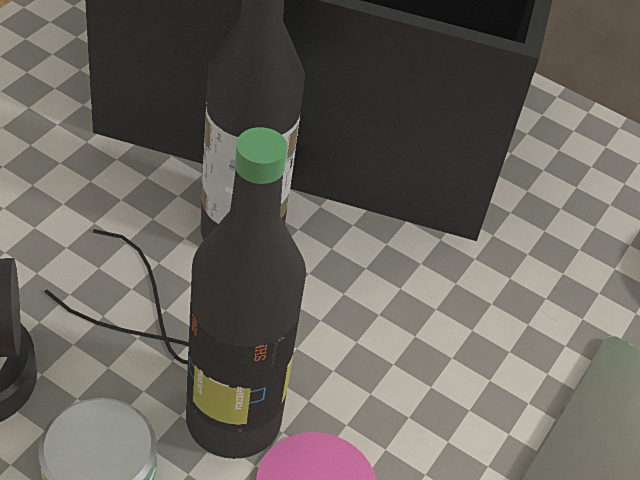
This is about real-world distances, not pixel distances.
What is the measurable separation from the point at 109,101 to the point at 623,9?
75.0 cm

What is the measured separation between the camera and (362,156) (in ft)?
3.224

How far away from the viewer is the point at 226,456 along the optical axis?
2.770 ft

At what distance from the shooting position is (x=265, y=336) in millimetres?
729

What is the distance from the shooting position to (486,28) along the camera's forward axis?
114.7cm

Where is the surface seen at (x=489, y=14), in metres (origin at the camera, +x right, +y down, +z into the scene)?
(0.175, -0.232, 1.133)

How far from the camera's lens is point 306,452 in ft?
2.797

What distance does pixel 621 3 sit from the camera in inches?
56.72

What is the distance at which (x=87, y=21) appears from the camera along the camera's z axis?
0.955 meters

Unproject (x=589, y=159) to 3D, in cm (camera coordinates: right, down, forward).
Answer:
(27.2, -8.1, 111.2)

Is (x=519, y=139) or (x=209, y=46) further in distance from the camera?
(x=519, y=139)

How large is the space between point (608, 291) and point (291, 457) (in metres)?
0.344

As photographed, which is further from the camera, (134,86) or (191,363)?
(134,86)

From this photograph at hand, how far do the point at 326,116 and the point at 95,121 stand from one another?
23.4 centimetres

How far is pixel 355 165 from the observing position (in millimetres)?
993

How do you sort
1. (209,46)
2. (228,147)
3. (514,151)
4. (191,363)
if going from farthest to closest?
(514,151) > (209,46) > (228,147) > (191,363)

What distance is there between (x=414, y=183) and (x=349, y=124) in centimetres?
8.3

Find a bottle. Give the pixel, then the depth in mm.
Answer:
[244, 309], 705 mm
